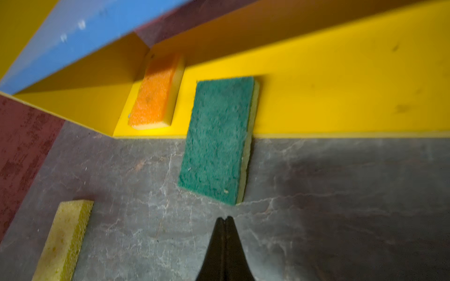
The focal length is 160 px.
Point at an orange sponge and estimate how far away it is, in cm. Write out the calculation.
Position in the image: (153, 107)
Edge pixels: (148, 129), (165, 56)
Size in the image = √((165 - 148)² + (129 - 56)²) = 75 px
Actual size ≈ 11.4 cm
Distance from the camera = focal length · actual size / size in the image = 160 · 11.4 / 75 = 24.3 cm
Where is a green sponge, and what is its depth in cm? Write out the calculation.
Position in the image: (213, 174)
Edge pixels: (209, 196), (229, 79)
Size in the image = √((229 - 209)² + (196 - 79)²) = 119 px
Actual size ≈ 11.7 cm
Distance from the camera = focal length · actual size / size in the image = 160 · 11.7 / 119 = 15.7 cm
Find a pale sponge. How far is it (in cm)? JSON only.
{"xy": [58, 259], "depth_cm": 22.2}
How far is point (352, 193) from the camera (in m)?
0.119
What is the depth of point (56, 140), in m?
0.432
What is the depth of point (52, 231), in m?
0.254
